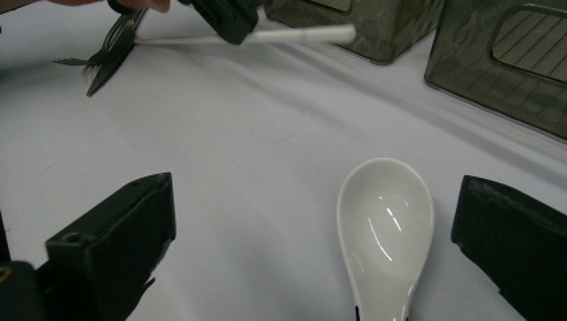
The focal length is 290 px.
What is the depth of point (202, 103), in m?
0.225
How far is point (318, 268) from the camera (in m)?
0.134
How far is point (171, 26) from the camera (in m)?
0.320
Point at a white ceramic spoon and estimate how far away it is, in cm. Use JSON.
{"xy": [384, 206], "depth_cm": 14.0}
